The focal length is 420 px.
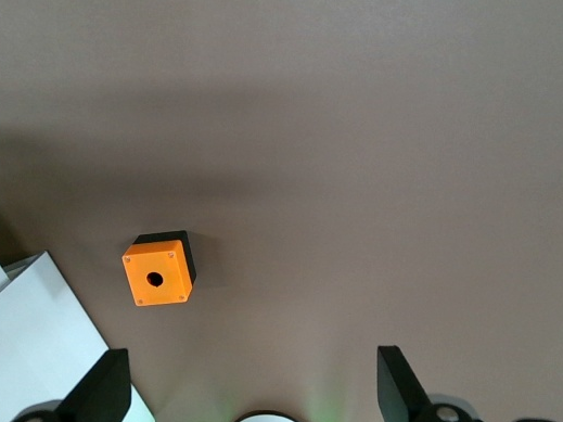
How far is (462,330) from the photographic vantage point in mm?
643

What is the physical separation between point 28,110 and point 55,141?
5.0cm

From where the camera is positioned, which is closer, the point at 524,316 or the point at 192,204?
the point at 192,204

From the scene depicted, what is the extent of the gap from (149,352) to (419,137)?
1.725 ft

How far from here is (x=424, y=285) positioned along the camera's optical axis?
2.019ft

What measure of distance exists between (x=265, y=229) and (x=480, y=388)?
1.463 feet

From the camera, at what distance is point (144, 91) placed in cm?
52.4

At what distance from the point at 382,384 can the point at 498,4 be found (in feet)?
1.613

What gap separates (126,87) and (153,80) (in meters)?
0.036

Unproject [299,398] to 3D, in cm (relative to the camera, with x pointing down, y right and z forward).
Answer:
(31.3, 3.1, 70.6)

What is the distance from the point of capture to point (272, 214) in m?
0.581

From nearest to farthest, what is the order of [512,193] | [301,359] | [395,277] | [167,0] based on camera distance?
[167,0] < [512,193] < [395,277] < [301,359]

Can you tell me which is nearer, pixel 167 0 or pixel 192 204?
pixel 167 0

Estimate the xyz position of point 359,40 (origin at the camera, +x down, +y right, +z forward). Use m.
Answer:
(-0.203, 0.093, 0.493)

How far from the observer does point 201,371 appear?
690 mm

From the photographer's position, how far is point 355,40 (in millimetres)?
493

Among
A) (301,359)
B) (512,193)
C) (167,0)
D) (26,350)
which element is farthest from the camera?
(301,359)

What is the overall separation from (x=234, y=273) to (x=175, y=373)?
8.63 inches

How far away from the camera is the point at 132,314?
0.652 metres

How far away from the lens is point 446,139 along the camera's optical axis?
0.533 m

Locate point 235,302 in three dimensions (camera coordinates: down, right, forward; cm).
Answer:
(13.7, -6.9, 63.7)

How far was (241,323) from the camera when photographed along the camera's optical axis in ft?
2.139

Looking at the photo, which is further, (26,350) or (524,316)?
(524,316)
